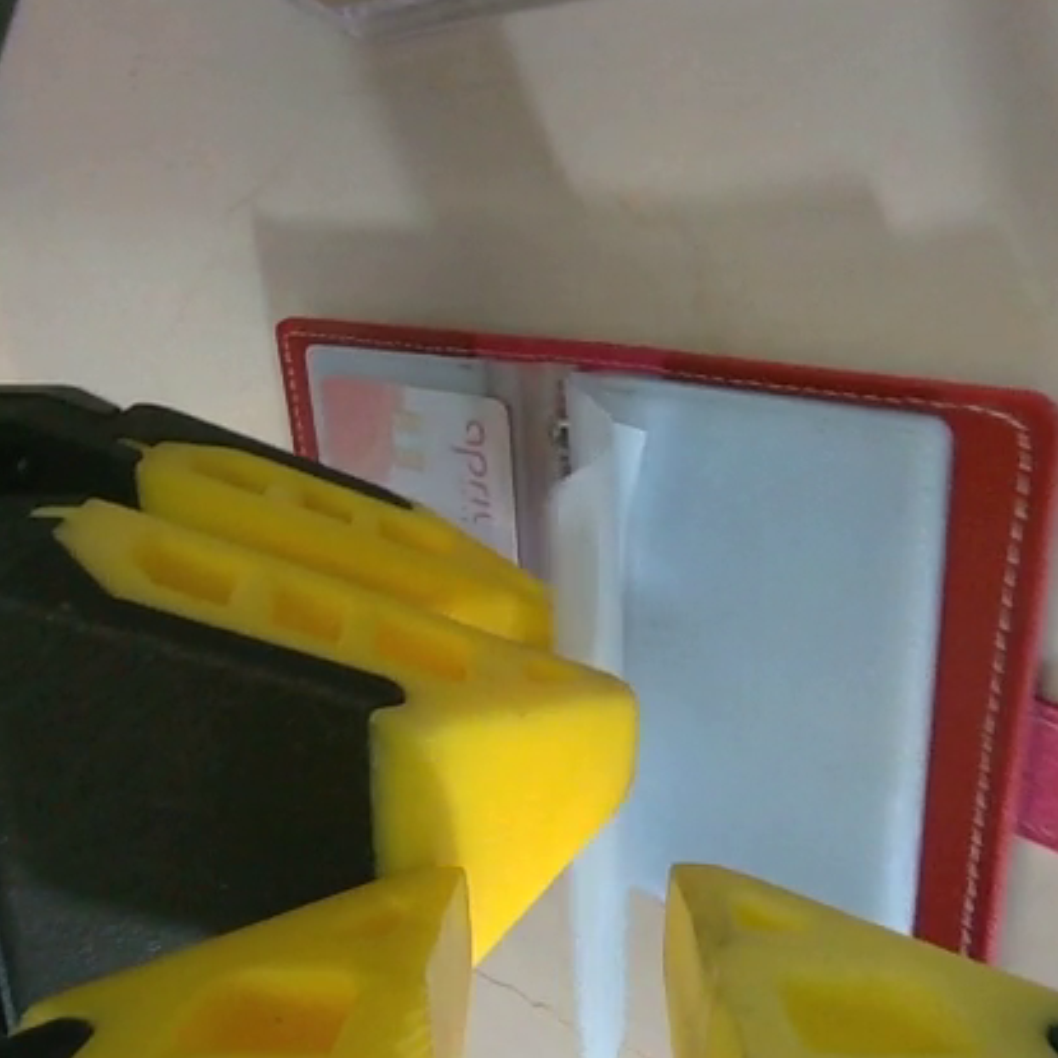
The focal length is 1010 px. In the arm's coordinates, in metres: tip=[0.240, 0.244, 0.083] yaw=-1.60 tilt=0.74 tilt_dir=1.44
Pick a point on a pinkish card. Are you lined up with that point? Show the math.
Pinkish card: pixel (411, 444)
Where the gripper would land if lowered vertically: (862, 683)
Gap right in the picture ~ -0.095 m
Gap up in the picture ~ 0.013 m
Picture right, in the arm's axes = (cos(yaw), sin(yaw)) = (cos(-1.60), sin(-1.60)) = (-0.029, -1.000)
Picture up, in the arm's axes = (-sin(yaw), cos(yaw)) = (1.000, -0.029)
Move = gap right * picture right + gap up * picture up = -0.095 * (-0.029, -1.000) + 0.013 * (1.000, -0.029) = (0.016, 0.095) m
Target = tip + move = (0.240, 0.244) + (0.016, 0.095) = (0.256, 0.339) m
Distance to move = sqrt(0.016**2 + 0.095**2) = 0.096 m
Lined up (within 0.02 m)? 0.096 >= 0.02, so no
